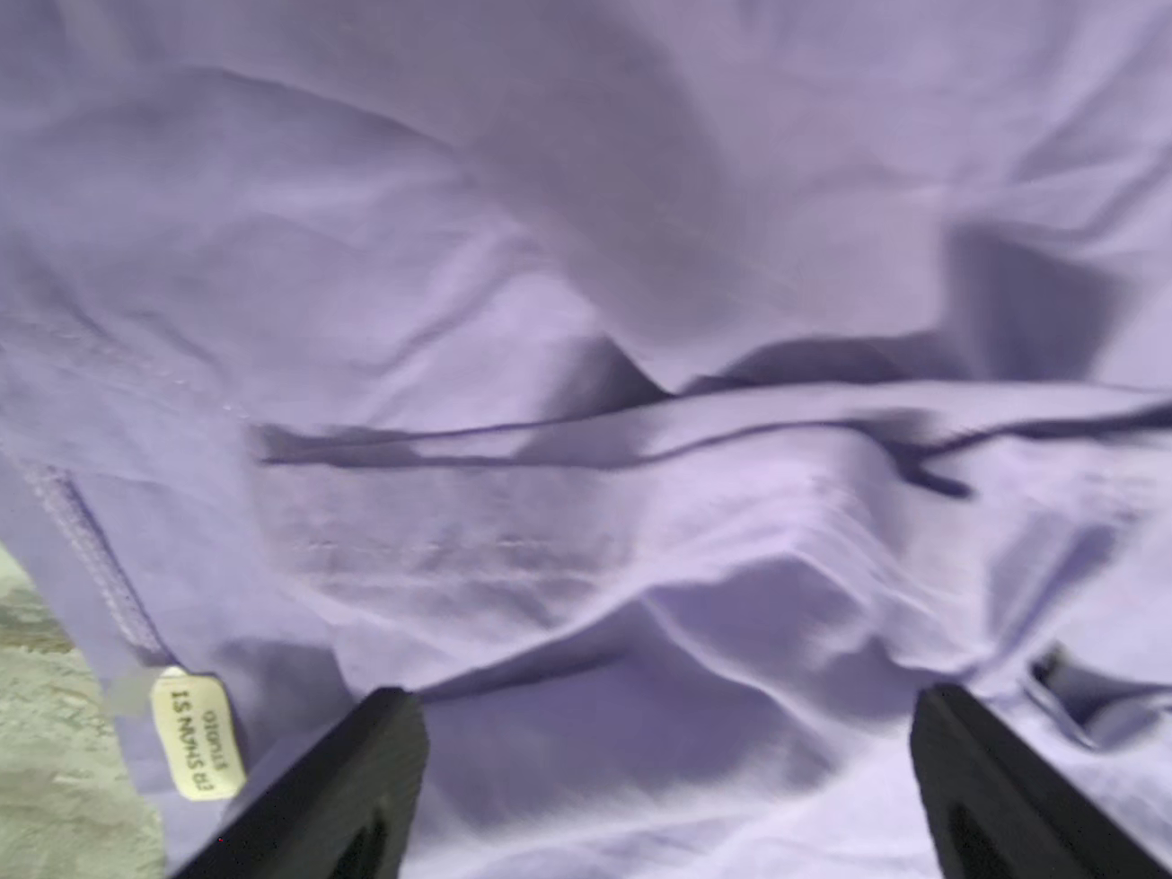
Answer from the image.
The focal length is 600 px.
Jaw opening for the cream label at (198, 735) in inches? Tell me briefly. The true width of the cream label at (198, 735) is 0.8 in.
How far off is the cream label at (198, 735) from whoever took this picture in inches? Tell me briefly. The distance between the lens and the cream label at (198, 735) is 6.3 in.
